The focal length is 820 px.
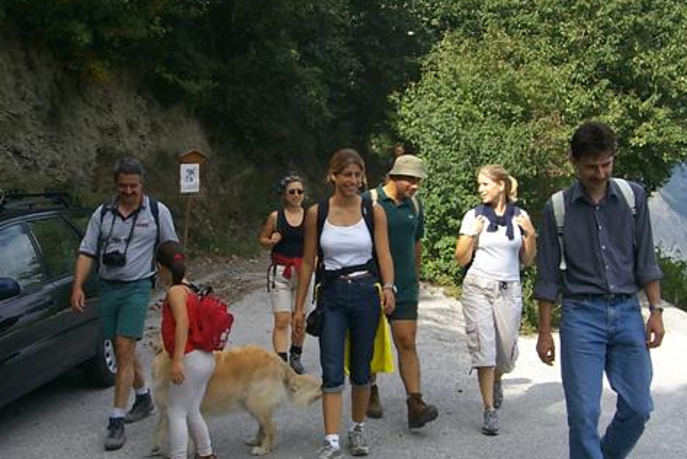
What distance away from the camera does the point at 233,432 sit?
595cm

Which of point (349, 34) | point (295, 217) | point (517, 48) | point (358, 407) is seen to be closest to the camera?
point (358, 407)

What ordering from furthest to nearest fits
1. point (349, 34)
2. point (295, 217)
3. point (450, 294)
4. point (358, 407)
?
point (349, 34) > point (450, 294) > point (295, 217) > point (358, 407)

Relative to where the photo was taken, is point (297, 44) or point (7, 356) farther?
point (297, 44)

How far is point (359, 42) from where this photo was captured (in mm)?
24747

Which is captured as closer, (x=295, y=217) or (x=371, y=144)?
(x=295, y=217)

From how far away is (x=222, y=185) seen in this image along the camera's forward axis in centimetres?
1954

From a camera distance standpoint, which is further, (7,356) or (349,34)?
(349,34)

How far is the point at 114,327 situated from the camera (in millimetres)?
5591

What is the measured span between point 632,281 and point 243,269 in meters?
11.8

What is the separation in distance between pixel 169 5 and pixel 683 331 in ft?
35.4

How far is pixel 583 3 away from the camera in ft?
69.9

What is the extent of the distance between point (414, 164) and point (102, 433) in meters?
2.96

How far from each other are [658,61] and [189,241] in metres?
12.9

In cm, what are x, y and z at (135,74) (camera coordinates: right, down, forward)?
(-441, -328, 1729)

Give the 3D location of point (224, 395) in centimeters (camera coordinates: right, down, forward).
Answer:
(-77, 107, 524)

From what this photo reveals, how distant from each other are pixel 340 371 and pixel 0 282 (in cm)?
227

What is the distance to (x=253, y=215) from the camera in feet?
65.6

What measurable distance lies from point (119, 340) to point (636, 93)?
19.6m

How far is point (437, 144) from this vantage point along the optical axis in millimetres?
14937

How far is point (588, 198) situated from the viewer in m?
4.33

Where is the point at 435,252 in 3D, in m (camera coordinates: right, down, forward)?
(1.60, 0.40, 14.48)

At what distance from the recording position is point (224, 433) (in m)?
5.91
